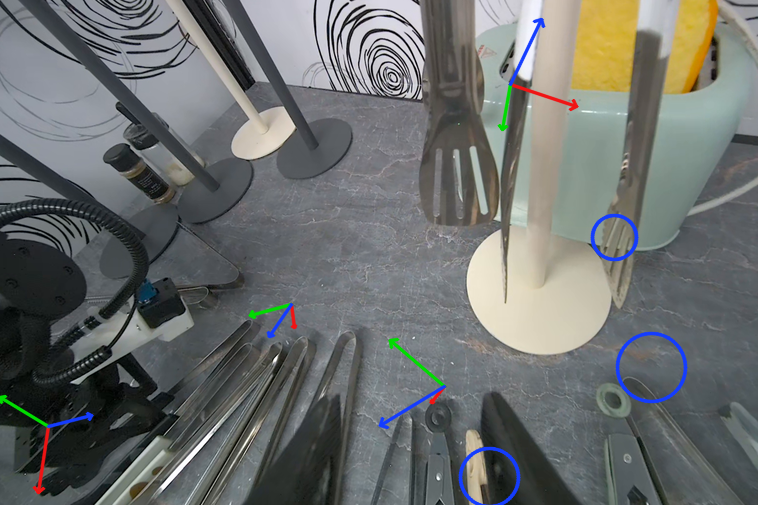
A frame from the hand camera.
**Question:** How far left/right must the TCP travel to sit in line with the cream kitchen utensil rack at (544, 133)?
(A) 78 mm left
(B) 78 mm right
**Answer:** B

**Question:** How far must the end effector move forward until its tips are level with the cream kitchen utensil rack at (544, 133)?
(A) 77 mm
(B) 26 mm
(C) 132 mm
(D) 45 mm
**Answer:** C

